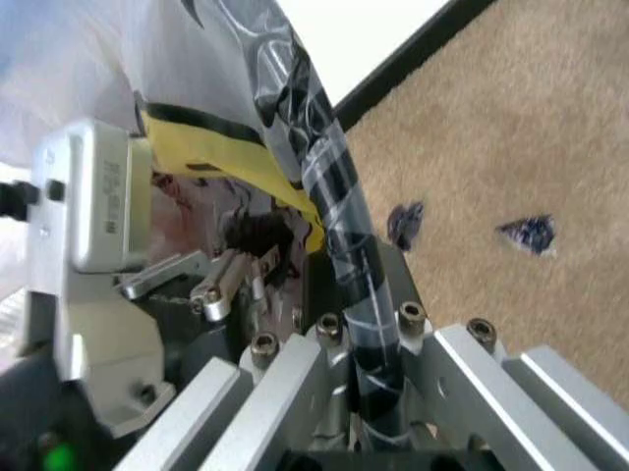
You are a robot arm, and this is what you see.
Question: Is the distance from the camera to the surface at (380, 74) smaller than the distance from the camera to the surface at (447, 213)?
Answer: No.

Question: Say the depth of the surface at (598, 280). I need it in mm.
Answer: 353 mm.

Question: Give me the range from the camera to the surface at (400, 56). I need it in mm.
Answer: 522 mm.

